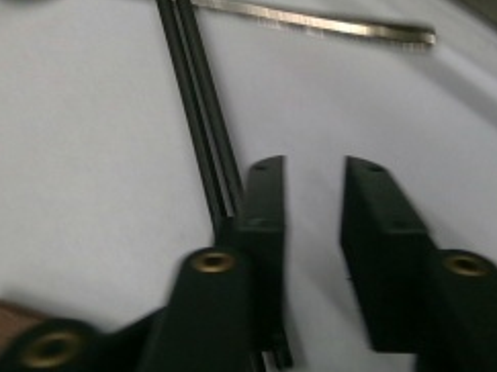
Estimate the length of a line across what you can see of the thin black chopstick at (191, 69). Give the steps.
True size ≈ 1.1 cm
Endpoints: (176, 73), (208, 65)
Size in the image = √((208 - 176)² + (73 - 65)²) = 33 px
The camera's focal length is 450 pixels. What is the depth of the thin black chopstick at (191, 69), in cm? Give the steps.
Depth = focal length · true size / size in the image = 450 · 1.1 / 33 = 15.0 cm
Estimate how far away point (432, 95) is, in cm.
14.6
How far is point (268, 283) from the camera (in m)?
0.07
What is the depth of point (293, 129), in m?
0.14
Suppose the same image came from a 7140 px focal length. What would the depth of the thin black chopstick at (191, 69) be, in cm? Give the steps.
Depth = focal length · true size / size in the image = 7140 · 1.1 / 33 = 238.0 cm
